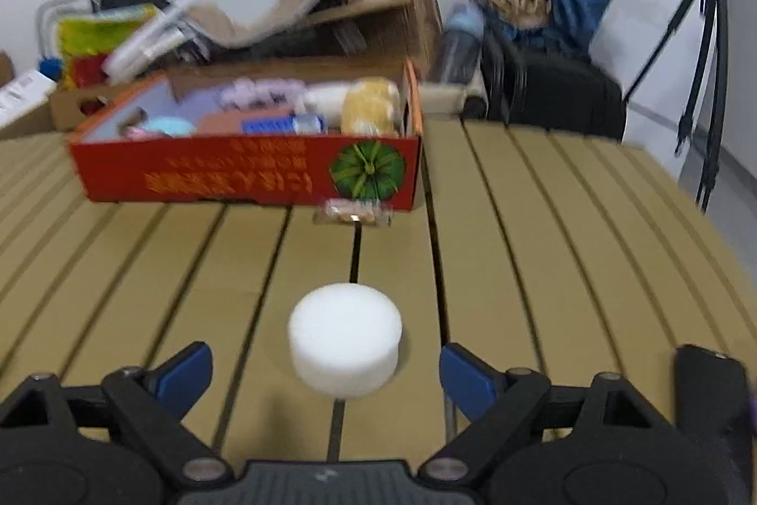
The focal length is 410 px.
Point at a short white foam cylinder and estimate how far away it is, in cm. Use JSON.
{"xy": [346, 345], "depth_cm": 20.2}
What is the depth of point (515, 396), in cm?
7.8
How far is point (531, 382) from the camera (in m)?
0.084
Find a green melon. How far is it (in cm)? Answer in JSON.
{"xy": [367, 171], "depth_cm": 32.1}
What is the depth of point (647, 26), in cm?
75.2
